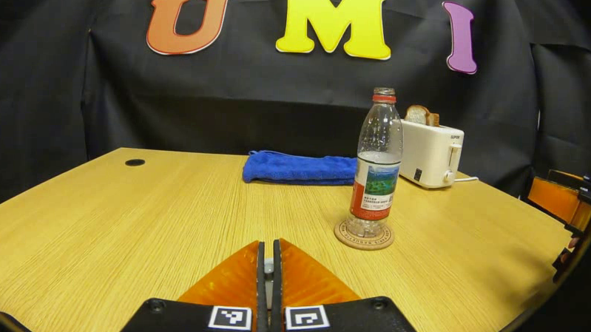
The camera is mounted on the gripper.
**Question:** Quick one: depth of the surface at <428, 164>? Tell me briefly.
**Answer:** Somewhere near 0.469 m.

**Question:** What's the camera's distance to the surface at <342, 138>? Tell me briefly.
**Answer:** About 0.663 m.

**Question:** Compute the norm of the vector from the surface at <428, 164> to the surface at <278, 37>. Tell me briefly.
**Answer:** roughly 0.541 m

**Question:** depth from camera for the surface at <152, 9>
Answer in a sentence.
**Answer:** I'd say 0.513 m.

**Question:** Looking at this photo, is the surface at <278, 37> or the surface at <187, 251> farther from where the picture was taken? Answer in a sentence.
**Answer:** The farther one is the surface at <278, 37>.

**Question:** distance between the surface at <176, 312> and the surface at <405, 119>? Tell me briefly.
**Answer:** Around 0.656 m.

